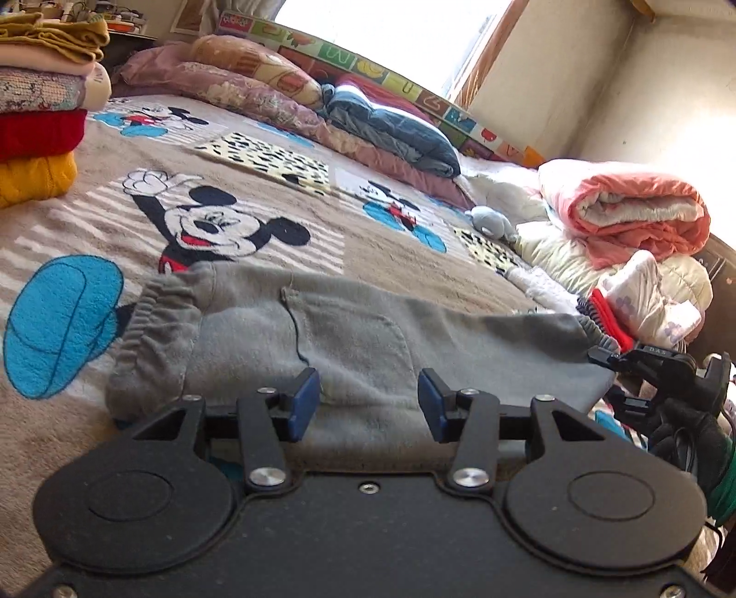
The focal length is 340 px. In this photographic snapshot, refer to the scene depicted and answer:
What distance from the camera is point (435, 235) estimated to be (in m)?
0.720

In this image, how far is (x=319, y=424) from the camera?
0.163 m

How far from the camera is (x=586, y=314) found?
64.9 centimetres

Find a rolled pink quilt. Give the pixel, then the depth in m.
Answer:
[630,207], 0.783 m

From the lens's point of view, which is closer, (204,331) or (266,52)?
(204,331)

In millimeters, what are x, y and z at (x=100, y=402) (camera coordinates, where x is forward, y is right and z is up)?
(125, -134, -52)

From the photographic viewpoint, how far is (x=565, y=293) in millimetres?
784

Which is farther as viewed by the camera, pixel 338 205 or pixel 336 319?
pixel 338 205

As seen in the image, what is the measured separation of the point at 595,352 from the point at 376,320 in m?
0.257

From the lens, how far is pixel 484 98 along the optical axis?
59.04 inches

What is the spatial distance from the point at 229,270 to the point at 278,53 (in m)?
1.384

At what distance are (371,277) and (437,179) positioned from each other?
96.0 cm

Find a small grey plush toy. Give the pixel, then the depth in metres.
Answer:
(492, 223), 1.033 metres

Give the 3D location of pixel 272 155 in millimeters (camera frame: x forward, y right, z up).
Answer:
(693, -215, 314)

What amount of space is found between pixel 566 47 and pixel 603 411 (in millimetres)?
2007

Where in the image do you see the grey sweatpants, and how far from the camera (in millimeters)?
[350,341], 231 millimeters

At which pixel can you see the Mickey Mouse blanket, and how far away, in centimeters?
[391, 258], 46.4 centimeters

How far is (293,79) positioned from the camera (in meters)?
1.052

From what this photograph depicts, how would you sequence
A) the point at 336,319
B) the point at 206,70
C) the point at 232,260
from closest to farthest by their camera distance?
the point at 336,319, the point at 232,260, the point at 206,70

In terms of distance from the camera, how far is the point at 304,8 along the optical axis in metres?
1.183

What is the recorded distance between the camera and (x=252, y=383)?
0.152 m
